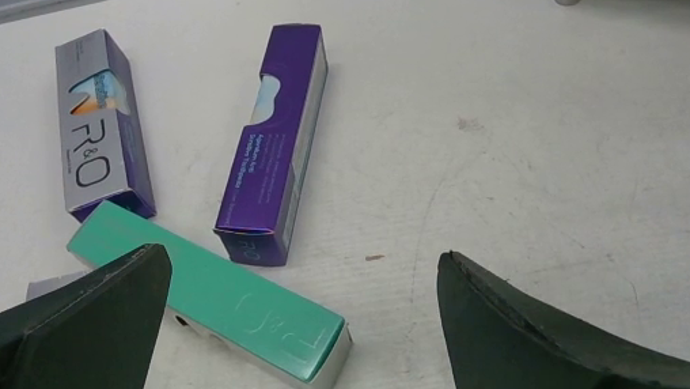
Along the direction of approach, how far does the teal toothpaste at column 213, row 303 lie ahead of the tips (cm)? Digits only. 6.3
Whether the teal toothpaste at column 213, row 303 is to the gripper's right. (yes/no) No
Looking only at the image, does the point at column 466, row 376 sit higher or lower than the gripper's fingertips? Lower
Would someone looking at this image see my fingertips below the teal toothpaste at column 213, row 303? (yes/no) No
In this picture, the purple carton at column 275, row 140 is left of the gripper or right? left
